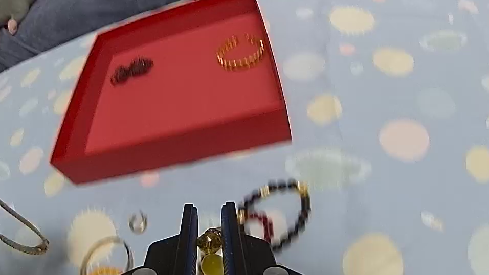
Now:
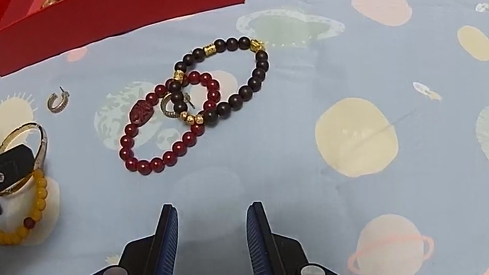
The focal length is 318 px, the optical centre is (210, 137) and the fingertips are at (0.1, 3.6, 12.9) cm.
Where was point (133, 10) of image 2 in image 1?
[198, 147]
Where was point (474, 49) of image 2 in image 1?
[479, 171]
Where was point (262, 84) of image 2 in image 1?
[305, 224]
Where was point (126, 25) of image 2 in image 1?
[191, 156]
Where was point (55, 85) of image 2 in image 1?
[133, 206]
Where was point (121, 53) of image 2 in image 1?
[191, 186]
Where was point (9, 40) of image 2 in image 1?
[85, 160]
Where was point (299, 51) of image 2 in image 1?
[335, 192]
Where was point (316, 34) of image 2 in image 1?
[348, 175]
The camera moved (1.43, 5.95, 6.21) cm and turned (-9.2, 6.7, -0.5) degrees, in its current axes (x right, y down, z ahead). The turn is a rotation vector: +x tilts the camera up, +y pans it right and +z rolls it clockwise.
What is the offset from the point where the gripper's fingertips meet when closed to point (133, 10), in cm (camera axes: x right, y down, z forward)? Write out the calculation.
In image 1: (198, 147)
Lens distortion: too large to triangulate
Estimated depth: about 21.9 cm
Right of the camera: about -5.7 cm
Down from the camera: about -9.5 cm
Offset = (right, down, depth) - fingertips = (-5.7, -9.5, 21.9) - (0.1, 3.6, 12.9) = (-5.8, -13.1, 9.0) cm
Would closing now pinch that exact spot? no
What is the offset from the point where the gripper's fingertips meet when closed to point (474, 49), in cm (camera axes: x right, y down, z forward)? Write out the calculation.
In image 1: (479, 171)
Lens distortion: too large to triangulate
Estimated depth: about 16.2 cm
Right of the camera: about 18.9 cm
Down from the camera: about -6.3 cm
Offset = (right, down, depth) - fingertips = (18.9, -6.3, 16.2) - (0.1, 3.6, 12.9) = (18.8, -9.9, 3.3) cm
Would closing now pinch that exact spot? no
